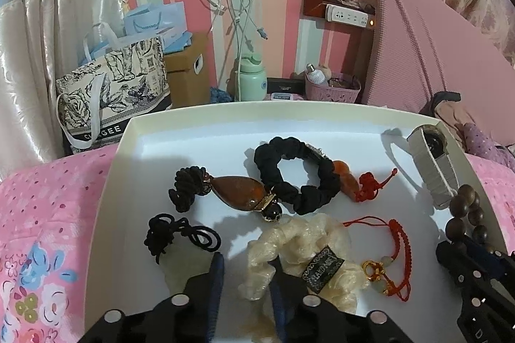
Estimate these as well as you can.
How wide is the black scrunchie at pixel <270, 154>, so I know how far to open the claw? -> 6.3 cm
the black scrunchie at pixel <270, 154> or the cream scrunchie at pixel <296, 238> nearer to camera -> The cream scrunchie
